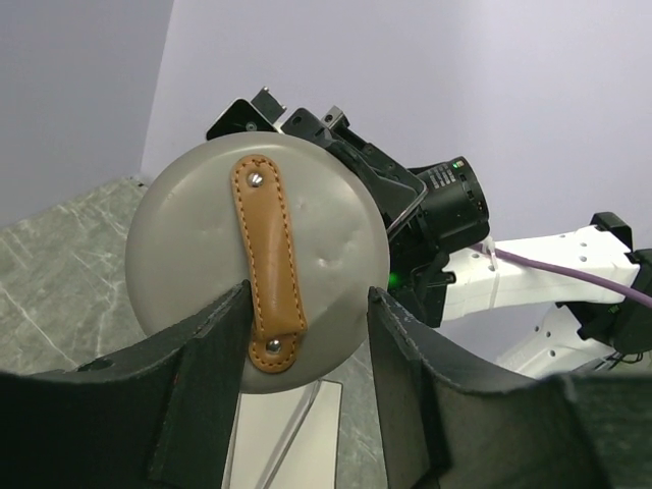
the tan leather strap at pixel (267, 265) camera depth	14.1 cm
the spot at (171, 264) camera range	14.5 cm
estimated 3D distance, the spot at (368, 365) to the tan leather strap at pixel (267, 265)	63.8 cm
